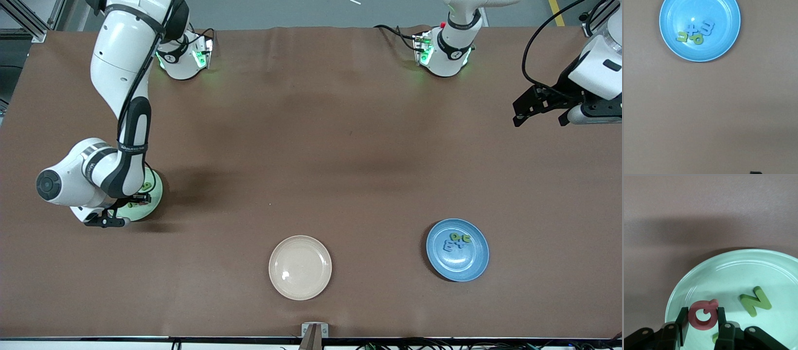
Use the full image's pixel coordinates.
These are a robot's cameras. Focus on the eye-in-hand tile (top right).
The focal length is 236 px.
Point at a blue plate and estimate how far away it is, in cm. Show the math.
Position in the image: (698, 0)
Edges: (658, 20), (740, 20)
Apparent size = 740 - 658 = 82 px
Physical size ~ 20.2 cm
Depth = focal length * physical size / apparent size = 236 * 20.2 / 82 = 58.1 cm
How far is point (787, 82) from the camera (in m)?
0.611
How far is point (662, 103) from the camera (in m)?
0.621
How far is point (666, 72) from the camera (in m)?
0.613
